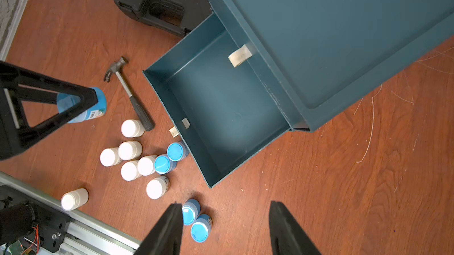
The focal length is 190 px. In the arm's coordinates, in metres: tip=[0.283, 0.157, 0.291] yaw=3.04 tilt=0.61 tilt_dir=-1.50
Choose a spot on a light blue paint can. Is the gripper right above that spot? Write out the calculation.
Light blue paint can: pixel (98, 104)
Where the gripper would land: (247, 156)
Gap right in the image ≈ -0.162 m
Gap up in the image ≈ 0.068 m
Image right, in the arm's axes = (cos(yaw), sin(yaw)) = (cos(3.04), sin(3.04)) = (-0.995, 0.101)
Image up, in the arm's axes = (-sin(yaw), cos(yaw)) = (-0.101, -0.995)
Move = gap right × image right + gap up × image up = -0.162 × (-0.995, 0.101) + 0.068 × (-0.101, -0.995) = (0.154, -0.084) m
New position = tip + move = (0.283, 0.157) + (0.154, -0.084) = (0.437, 0.073) m
Distance to move = √(0.154² + (-0.084)²) = 0.175 m
Lined up (within 0.02 m)? 0.175 ≥ 0.02, so no
